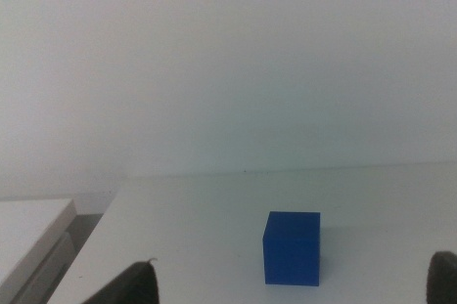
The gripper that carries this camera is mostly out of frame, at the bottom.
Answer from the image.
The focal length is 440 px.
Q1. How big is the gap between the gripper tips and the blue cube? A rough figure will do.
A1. 28 centimetres

